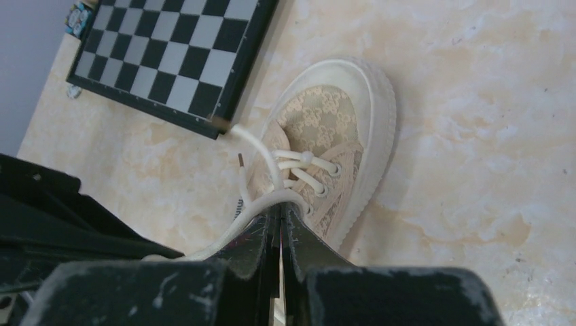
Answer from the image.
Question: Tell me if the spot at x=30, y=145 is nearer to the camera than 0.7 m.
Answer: yes

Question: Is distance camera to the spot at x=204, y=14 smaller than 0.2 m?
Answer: no

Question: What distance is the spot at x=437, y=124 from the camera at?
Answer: Looks like 0.215 m.

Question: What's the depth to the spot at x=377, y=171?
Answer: The depth is 0.208 m.

